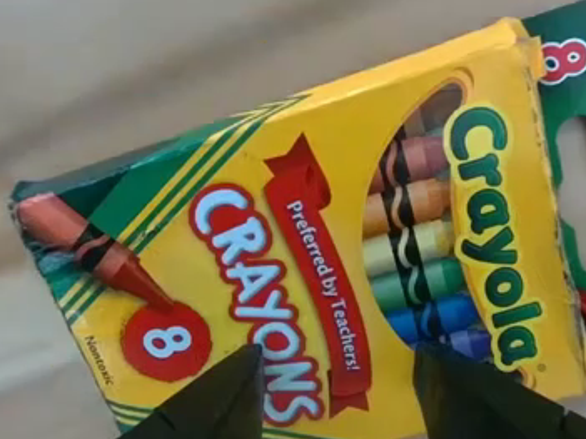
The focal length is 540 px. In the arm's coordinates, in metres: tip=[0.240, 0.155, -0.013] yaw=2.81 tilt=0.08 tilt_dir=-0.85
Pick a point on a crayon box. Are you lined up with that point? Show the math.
Crayon box: at (326, 249)
Spot straight below the gripper: (348, 362)
Error right in the picture ≈ -0.004 m
Error up in the picture ≈ 0.027 m
Picture right, in the arm's axes = (cos(yaw), sin(yaw)) = (cos(2.81), sin(2.81)) = (-0.946, 0.326)
Picture up, in the arm's axes = (-sin(yaw), cos(yaw)) = (-0.326, -0.946)
Move = error right × picture right + error up × picture up = -0.004 × (-0.946, 0.326) + 0.027 × (-0.326, -0.946) = (-0.005, -0.027) m
Goal = tip + move = (0.240, 0.155) + (-0.005, -0.027) = (0.235, 0.128) m
Length of the move = √((-0.005)² + (-0.027)²) = 0.027 m
Lined up (within 0.02 m)? 0.027 ≥ 0.02, so no
